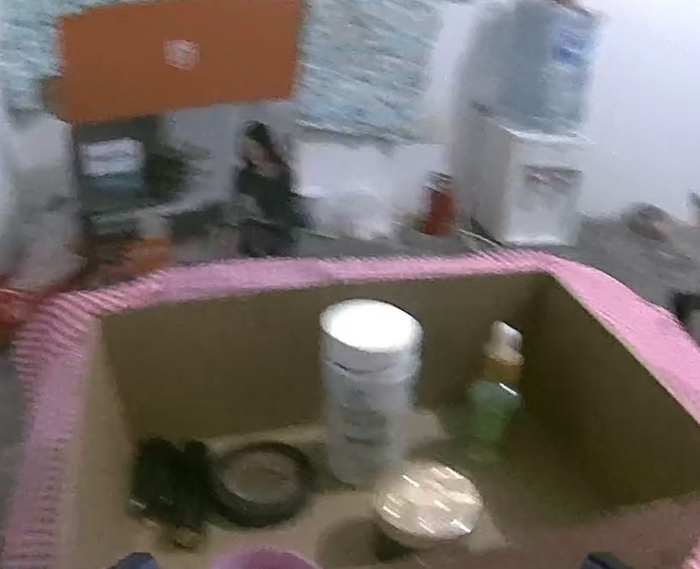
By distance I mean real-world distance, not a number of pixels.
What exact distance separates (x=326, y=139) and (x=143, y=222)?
83.3 cm

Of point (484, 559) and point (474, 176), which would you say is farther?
point (474, 176)

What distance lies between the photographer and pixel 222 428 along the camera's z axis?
1.403ft

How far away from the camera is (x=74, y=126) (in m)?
1.077

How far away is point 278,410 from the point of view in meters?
0.431

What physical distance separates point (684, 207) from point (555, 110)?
82.5cm

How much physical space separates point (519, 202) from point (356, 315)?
1.588 meters

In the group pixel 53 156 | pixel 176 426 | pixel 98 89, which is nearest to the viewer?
pixel 176 426

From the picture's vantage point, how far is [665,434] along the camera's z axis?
0.310 metres

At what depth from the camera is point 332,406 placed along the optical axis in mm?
377

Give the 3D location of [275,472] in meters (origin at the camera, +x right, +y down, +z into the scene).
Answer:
(-0.047, 0.115, 0.388)

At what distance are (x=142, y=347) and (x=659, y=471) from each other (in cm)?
31.6

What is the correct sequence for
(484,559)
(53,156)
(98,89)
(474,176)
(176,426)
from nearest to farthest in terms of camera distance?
(484,559) → (176,426) → (98,89) → (53,156) → (474,176)

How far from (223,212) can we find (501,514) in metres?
0.990

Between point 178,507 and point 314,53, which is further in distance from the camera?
point 314,53

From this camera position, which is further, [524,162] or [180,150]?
[524,162]

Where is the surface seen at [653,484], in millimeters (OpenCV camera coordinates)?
(170, 105, 319)

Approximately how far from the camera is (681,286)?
5.844ft

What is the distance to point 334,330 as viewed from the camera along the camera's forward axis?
36.2 cm

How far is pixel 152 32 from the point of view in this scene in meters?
1.047

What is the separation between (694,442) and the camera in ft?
0.945

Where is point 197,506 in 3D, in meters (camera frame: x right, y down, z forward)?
(-0.090, 0.127, 0.355)

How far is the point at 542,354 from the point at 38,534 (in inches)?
14.10
